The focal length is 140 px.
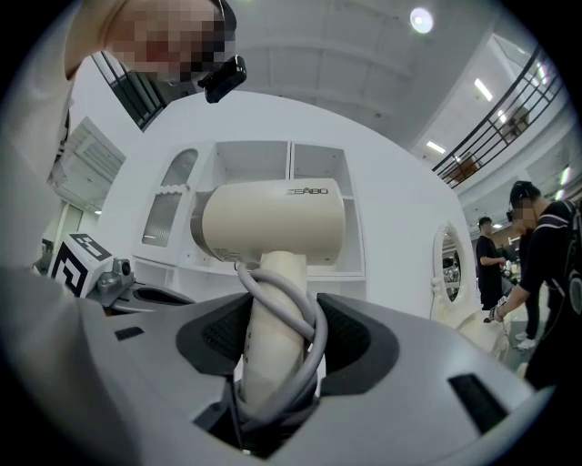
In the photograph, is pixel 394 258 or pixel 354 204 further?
pixel 394 258

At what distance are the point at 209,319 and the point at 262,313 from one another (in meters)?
0.038

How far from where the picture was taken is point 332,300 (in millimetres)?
92

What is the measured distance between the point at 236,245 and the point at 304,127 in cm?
125.4

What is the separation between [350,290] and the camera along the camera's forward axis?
0.540 m

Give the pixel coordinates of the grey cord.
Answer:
(320,338)

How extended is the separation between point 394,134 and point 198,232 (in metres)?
5.291

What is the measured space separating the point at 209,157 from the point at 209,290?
68.6 centimetres

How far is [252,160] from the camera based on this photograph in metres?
0.744

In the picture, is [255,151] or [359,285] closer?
[359,285]

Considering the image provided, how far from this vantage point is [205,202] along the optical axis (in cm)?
11.0

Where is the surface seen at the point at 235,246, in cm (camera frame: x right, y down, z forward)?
(-4.5, 1.3, 10.7)

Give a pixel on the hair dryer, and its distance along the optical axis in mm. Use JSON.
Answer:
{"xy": [274, 223], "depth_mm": 102}

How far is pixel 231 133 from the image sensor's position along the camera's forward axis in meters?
0.913

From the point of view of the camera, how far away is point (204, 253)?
2.021 feet

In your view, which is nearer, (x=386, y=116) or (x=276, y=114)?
(x=276, y=114)

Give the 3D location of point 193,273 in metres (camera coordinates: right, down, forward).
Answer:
(-0.426, 0.191, 0.519)

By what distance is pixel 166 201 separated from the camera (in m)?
0.494

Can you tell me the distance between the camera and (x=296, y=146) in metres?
0.633
